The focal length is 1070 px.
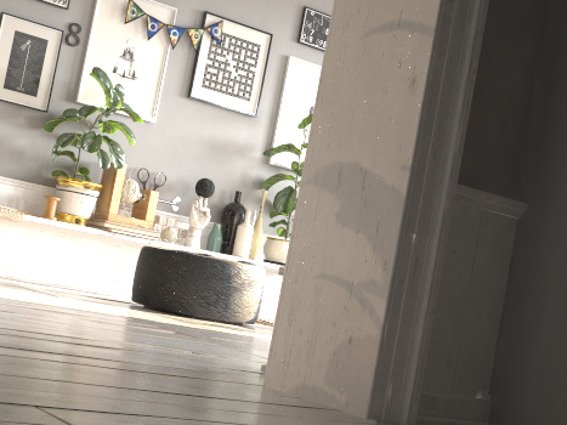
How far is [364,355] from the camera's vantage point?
8.39ft

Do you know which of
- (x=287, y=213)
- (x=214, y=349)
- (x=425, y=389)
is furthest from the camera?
(x=287, y=213)

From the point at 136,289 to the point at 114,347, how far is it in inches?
110

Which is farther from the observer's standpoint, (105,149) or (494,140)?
(105,149)

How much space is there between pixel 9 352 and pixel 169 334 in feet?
5.60

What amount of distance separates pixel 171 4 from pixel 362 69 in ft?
15.2

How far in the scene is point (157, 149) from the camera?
23.6 feet

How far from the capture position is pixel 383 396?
2539 mm

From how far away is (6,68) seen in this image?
6.52m

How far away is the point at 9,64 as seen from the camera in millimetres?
6523

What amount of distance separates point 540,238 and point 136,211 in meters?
4.52

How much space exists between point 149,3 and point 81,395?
17.6ft

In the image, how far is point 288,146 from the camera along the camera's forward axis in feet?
24.9

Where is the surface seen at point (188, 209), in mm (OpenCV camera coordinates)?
(-652, -21, 7362)

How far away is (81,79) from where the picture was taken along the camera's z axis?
680cm

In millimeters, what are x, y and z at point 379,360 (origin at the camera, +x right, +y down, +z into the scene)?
(224, 345, 2526)

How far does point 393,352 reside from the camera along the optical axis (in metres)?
2.55

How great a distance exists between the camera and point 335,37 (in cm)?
288

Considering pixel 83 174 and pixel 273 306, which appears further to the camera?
pixel 273 306

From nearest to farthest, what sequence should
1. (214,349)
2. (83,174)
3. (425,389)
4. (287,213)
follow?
(425,389)
(214,349)
(83,174)
(287,213)

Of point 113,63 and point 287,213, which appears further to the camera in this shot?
point 287,213

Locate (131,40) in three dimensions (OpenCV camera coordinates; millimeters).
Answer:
(-996, -1127, 7004)

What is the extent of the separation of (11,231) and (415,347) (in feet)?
14.8
